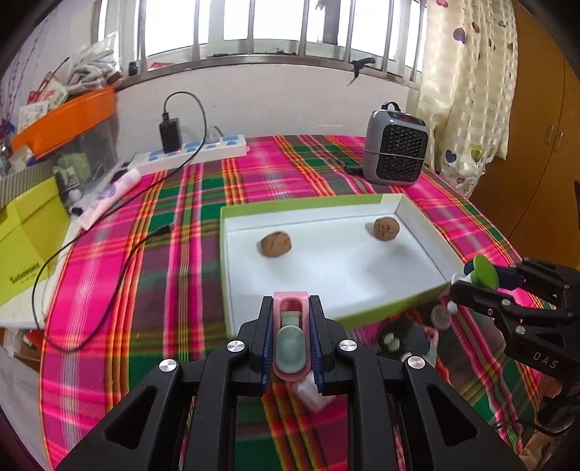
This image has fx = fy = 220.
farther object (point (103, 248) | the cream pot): No cream pot visible.
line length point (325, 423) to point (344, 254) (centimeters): 17
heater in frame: Yes.
